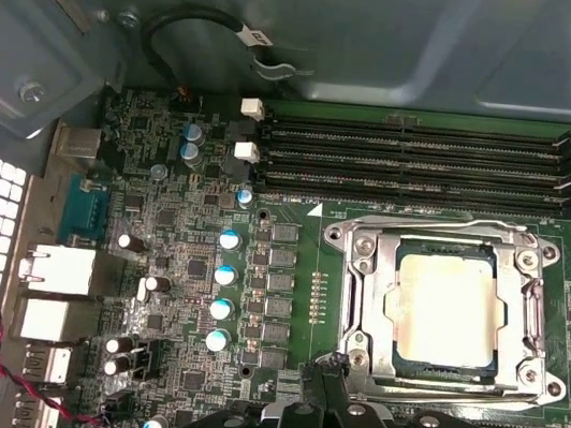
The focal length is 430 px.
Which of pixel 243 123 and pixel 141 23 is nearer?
pixel 141 23

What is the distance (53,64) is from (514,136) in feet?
0.62

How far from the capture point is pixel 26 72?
12.7 cm

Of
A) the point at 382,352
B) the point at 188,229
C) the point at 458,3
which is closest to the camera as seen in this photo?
the point at 458,3

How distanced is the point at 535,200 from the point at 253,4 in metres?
0.14

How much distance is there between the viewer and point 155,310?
18.5 centimetres

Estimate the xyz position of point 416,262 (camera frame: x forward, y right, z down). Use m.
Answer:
(0.177, 0.055, 0.020)

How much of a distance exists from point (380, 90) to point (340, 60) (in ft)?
0.10

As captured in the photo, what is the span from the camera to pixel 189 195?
0.20m

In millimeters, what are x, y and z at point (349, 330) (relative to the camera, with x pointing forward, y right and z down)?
(175, 26, 48)

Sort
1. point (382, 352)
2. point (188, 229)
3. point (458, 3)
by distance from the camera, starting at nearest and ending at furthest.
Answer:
point (458, 3), point (382, 352), point (188, 229)

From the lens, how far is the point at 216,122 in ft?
0.66

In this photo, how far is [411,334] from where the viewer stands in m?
0.17

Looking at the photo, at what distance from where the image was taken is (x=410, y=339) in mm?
171

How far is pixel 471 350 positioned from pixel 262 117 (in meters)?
0.13

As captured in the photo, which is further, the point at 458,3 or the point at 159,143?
the point at 159,143

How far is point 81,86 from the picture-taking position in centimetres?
14.8

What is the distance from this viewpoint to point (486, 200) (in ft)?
0.62

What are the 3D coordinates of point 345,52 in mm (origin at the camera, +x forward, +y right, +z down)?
(170, 24, -66)

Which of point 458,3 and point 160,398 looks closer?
point 458,3

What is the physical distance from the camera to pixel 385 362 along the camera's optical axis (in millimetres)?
170

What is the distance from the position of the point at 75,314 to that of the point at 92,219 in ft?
0.14

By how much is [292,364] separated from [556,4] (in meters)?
0.16
